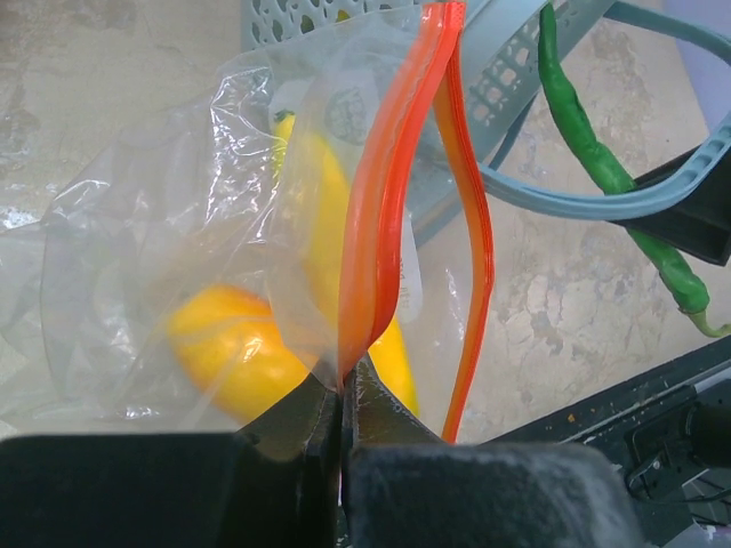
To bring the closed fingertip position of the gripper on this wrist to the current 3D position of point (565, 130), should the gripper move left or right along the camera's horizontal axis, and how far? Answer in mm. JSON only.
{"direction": "right", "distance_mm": 134}

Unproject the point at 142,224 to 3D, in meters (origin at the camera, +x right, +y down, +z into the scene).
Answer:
(-0.176, -0.041, 0.339)

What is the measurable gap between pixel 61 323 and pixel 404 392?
0.24 metres

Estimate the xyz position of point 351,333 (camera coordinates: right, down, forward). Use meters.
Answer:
(-0.005, 0.013, 0.101)

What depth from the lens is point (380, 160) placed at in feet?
0.32

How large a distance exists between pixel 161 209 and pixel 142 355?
0.376 ft

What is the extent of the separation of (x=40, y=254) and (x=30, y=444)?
337 mm

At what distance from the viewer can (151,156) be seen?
0.34 metres

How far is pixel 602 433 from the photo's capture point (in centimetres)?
44.7

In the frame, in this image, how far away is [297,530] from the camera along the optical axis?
0.06 meters

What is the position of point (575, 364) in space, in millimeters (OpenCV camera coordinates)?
(209, 89, 452)

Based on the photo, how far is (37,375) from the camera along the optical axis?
28.7 centimetres

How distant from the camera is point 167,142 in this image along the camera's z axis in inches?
13.78

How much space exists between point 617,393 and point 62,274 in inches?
20.38

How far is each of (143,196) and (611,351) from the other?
18.79 inches

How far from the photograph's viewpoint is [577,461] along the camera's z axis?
0.105 ft

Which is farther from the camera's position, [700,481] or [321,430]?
[700,481]

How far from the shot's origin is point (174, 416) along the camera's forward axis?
0.965 feet

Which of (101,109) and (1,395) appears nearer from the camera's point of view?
(1,395)

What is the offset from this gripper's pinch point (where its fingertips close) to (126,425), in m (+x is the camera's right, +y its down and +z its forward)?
(-0.155, 0.073, 0.145)

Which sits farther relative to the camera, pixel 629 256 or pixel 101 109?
pixel 629 256

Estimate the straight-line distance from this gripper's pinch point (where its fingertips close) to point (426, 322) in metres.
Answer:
0.26

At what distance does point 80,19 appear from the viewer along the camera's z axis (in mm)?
339

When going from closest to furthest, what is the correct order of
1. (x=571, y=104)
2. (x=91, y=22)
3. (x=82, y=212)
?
(x=571, y=104) < (x=82, y=212) < (x=91, y=22)

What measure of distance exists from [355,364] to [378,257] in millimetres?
37

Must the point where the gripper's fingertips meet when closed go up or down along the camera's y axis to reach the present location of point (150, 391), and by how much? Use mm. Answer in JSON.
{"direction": "down", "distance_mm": 52}

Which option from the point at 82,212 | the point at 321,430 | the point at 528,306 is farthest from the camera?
the point at 528,306
